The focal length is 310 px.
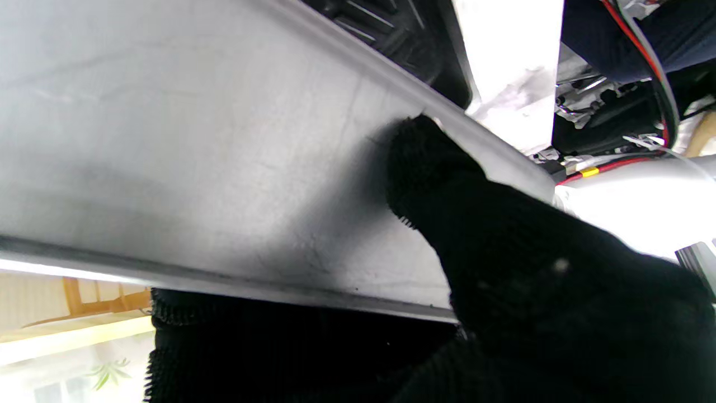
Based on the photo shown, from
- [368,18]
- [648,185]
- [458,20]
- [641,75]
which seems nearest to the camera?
[458,20]

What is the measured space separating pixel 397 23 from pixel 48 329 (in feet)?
2.723

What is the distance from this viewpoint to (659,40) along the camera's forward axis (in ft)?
2.396

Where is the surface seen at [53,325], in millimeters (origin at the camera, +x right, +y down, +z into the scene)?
(-601, 245, 608)

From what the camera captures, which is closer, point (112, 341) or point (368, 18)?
point (368, 18)

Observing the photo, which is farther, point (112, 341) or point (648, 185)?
point (112, 341)

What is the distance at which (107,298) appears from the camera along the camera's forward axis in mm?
712

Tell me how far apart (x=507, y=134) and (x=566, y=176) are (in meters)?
0.295

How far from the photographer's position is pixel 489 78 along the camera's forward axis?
380 mm

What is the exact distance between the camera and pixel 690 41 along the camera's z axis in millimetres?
690

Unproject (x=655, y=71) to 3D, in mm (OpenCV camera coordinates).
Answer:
(359, -157, 353)

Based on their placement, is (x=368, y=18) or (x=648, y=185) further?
(x=648, y=185)

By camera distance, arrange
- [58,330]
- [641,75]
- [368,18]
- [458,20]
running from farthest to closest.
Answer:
1. [641,75]
2. [58,330]
3. [368,18]
4. [458,20]

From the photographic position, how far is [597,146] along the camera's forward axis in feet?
5.159

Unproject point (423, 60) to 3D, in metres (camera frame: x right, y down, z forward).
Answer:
(0.074, -0.146, 0.310)

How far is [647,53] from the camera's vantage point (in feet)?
1.207

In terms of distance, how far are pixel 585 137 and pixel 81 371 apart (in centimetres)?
219.0

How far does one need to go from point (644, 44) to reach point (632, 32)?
2.4cm

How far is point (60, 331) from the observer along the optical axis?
609 mm

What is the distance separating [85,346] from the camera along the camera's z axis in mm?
621

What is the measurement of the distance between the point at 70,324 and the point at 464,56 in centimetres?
86.4

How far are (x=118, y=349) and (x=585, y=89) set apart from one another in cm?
231.9

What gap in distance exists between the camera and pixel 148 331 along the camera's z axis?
72.5cm
